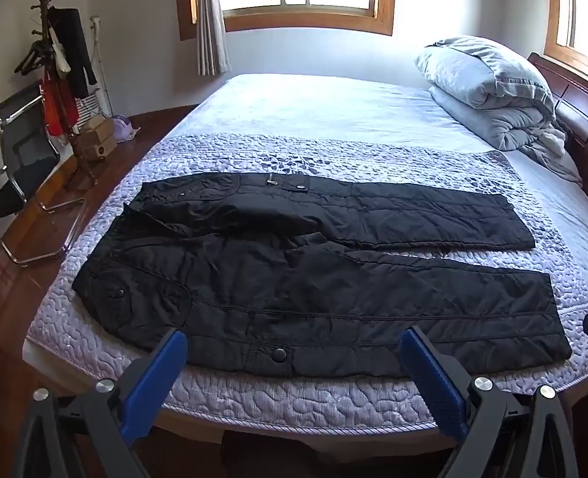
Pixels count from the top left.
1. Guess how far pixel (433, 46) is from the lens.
108.3 cm
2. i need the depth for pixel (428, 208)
51.6 cm
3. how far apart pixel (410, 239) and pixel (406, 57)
198.9 cm
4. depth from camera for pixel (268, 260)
41.2 cm
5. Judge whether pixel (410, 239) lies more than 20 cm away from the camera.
yes
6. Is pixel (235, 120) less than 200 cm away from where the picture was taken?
yes
